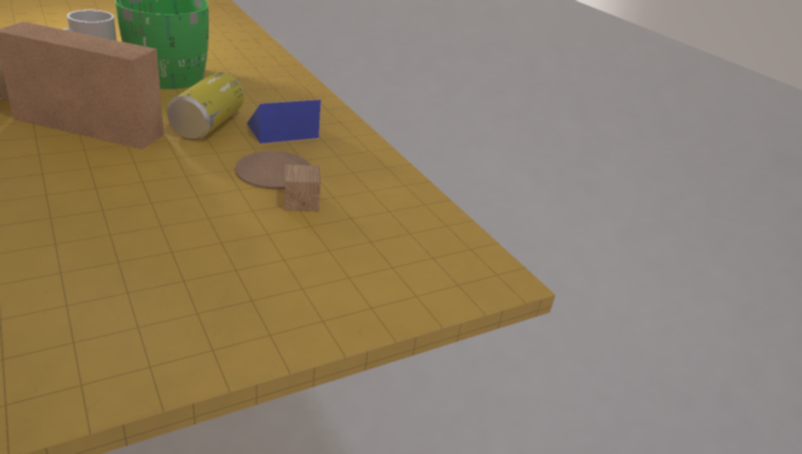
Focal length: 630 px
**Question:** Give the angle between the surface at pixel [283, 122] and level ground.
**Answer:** Approx. 90 deg.

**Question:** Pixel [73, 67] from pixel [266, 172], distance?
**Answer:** Approx. 28.6cm.

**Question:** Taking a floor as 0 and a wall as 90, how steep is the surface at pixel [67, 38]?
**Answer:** Approx. 0 deg.

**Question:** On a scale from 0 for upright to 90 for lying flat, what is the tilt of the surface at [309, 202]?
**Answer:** Approx. 0 deg.

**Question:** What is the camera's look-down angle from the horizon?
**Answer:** Approx. 32 deg.

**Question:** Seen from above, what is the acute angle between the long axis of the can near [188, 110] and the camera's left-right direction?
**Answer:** Approx. 77 deg.

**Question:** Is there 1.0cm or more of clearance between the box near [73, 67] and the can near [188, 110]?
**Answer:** No.

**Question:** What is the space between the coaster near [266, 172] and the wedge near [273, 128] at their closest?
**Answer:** Approx. 3.2cm.

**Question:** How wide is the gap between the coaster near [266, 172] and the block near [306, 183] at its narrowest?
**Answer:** Approx. 1.1cm.

